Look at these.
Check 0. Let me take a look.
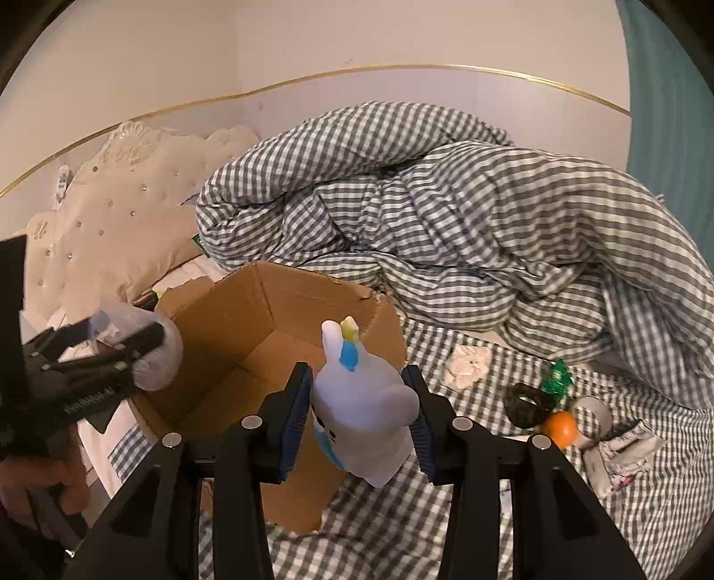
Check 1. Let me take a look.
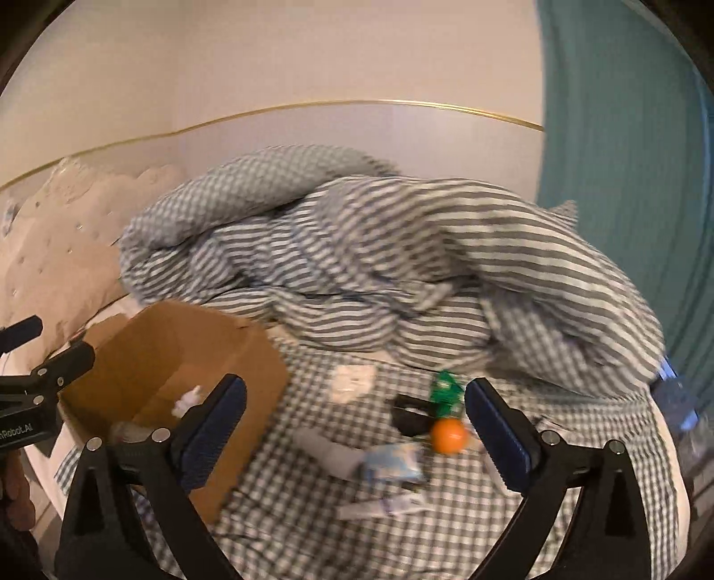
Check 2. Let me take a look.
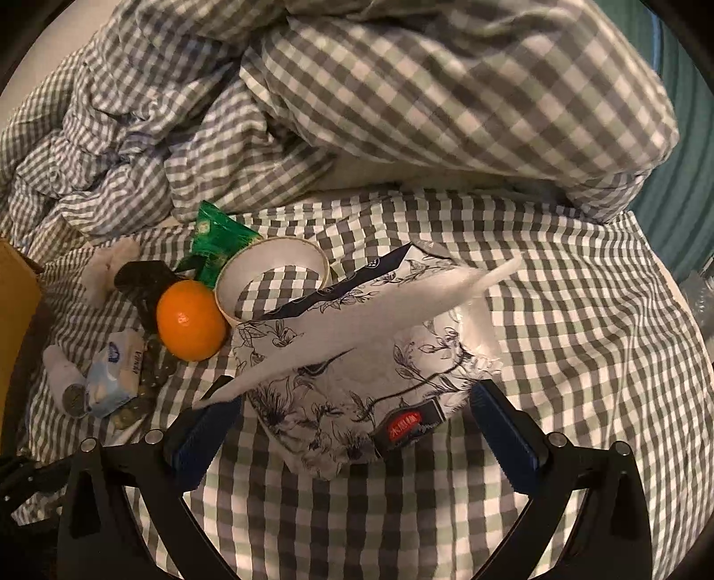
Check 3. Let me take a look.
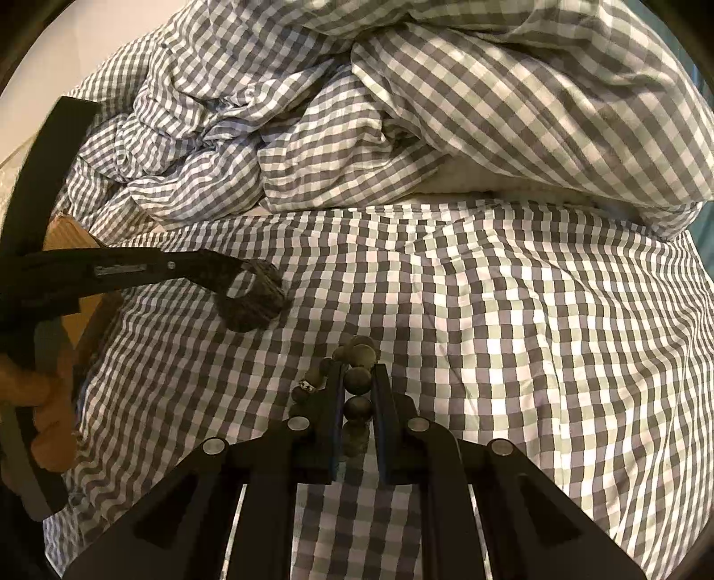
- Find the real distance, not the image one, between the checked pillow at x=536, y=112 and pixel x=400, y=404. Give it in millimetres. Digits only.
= 165
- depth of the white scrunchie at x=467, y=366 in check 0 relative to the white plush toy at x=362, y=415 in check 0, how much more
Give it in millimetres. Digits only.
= 285
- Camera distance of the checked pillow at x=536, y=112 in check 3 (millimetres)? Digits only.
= 103
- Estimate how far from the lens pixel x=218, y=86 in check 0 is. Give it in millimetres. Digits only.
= 1094
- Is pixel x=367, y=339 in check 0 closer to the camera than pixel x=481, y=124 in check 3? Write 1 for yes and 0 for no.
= 0
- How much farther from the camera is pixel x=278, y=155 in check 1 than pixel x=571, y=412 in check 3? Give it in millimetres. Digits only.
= 361
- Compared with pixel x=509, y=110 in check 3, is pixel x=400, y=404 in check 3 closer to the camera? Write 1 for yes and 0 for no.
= 1
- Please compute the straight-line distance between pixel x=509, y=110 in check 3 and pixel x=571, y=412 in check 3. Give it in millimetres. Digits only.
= 189
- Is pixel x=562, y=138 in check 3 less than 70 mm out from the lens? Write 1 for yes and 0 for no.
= 0
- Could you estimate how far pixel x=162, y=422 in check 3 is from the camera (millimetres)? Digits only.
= 162
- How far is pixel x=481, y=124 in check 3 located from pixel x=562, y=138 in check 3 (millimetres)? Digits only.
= 54
